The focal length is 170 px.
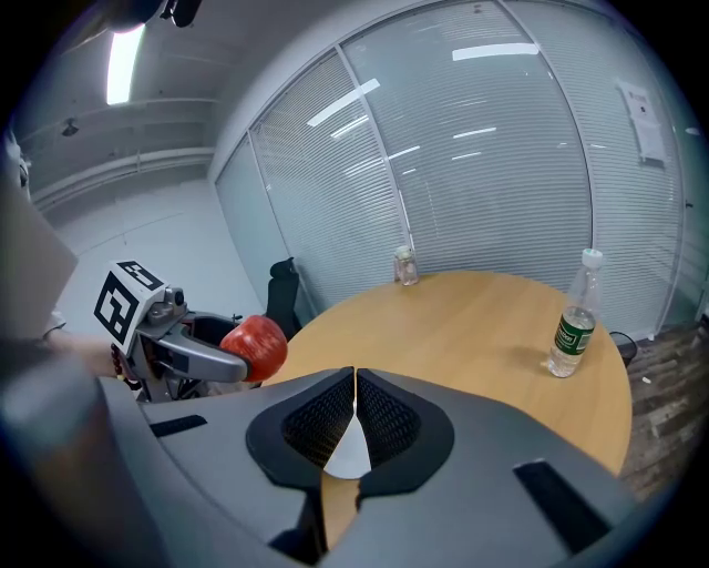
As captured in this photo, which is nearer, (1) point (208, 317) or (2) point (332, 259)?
(1) point (208, 317)

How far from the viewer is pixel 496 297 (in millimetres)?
436

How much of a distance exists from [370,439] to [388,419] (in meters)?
0.028

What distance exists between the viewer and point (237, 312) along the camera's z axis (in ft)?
6.313

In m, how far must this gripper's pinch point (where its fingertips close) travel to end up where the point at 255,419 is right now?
0.069

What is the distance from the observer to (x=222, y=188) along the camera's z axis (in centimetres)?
163.3

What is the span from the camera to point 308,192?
1091 mm

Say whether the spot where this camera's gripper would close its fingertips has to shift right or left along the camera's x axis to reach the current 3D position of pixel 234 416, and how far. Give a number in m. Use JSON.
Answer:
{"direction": "left", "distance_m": 0.035}

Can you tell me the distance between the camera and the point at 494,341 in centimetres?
30.6

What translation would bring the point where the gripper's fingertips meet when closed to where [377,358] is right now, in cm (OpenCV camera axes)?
(6.2, 13.2, 28.9)

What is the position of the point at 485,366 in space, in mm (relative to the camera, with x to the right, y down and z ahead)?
(258, 162, 262)

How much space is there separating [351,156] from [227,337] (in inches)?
42.61

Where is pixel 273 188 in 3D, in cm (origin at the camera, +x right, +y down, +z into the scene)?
(-69.9, -82.3, 123.2)

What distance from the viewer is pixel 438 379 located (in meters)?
0.281

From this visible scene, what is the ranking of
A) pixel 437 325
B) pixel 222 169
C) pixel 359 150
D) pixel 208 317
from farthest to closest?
pixel 222 169
pixel 359 150
pixel 437 325
pixel 208 317

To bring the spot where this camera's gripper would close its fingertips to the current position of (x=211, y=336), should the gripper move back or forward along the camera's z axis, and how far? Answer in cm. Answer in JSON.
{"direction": "forward", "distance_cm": 7.2}

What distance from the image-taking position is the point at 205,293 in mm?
1664

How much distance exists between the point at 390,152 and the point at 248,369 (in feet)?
3.442

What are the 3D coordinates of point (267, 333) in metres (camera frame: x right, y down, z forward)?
(-0.094, 0.053, 0.165)

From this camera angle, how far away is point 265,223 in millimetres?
1448

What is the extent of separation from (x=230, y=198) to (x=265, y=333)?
2.276m

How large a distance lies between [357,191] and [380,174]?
0.172 m

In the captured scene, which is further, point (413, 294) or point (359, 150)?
point (359, 150)

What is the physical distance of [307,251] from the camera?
1.324 metres

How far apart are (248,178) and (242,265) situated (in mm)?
1152

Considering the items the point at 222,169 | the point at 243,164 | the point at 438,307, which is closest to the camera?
the point at 438,307

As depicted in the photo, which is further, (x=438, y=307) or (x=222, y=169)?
(x=222, y=169)
